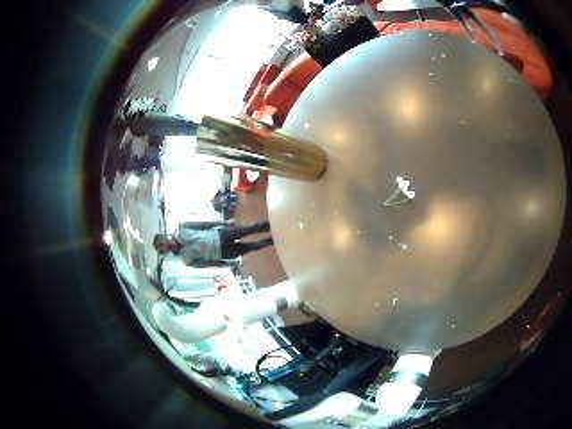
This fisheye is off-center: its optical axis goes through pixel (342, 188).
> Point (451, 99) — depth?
6.8 in
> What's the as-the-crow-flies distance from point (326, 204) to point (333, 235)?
3.0 in
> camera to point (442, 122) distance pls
7.3 in
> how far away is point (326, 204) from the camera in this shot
12.8 in
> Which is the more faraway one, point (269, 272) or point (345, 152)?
Point (269, 272)
